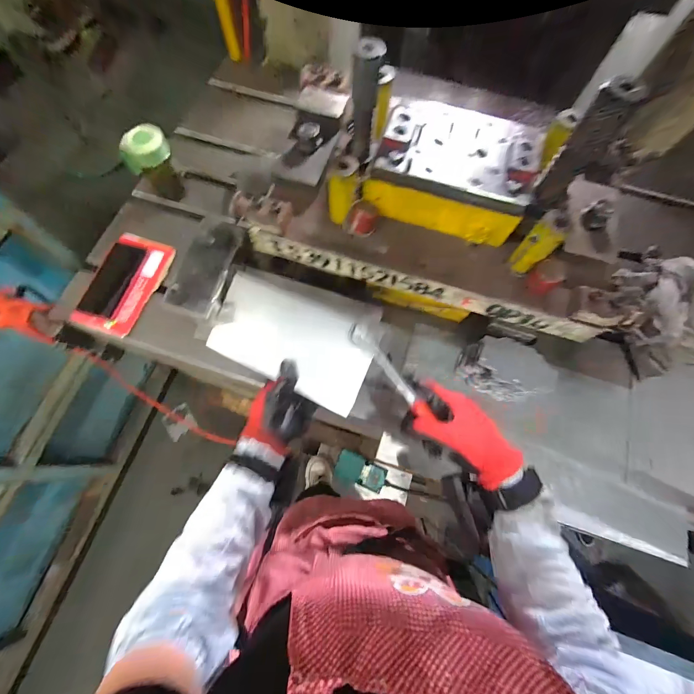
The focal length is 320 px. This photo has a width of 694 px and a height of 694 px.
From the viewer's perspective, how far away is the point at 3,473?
888 mm

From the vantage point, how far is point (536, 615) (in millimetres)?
309

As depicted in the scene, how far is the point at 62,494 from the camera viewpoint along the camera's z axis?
113.4cm

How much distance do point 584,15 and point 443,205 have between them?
4.662ft

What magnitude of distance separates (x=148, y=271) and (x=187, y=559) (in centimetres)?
52.5

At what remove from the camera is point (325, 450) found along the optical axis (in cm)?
133.9

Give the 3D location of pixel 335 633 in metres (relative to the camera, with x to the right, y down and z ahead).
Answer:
(-0.007, 0.182, 0.204)

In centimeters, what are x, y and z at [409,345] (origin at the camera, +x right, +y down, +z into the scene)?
(12.1, -0.3, 61.7)

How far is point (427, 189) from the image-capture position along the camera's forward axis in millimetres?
473

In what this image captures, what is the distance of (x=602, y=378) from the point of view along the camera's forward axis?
0.606m

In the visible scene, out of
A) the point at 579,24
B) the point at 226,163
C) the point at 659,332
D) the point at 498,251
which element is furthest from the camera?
the point at 579,24

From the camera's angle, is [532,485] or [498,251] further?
[498,251]

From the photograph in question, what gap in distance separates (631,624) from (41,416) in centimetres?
245.2

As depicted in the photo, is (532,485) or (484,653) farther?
(532,485)

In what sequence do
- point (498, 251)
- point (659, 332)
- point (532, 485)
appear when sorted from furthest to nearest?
point (659, 332) > point (498, 251) > point (532, 485)

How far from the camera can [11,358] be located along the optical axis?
853 mm

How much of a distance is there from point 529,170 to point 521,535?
47.0cm

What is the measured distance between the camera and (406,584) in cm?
26.4

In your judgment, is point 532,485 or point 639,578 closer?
point 532,485

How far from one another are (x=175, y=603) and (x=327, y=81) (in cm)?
79.9

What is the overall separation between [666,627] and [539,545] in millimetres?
1762

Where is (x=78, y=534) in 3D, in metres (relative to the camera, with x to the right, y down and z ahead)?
(-1.057, 0.736, 1.262)

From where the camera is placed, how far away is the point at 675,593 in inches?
49.95
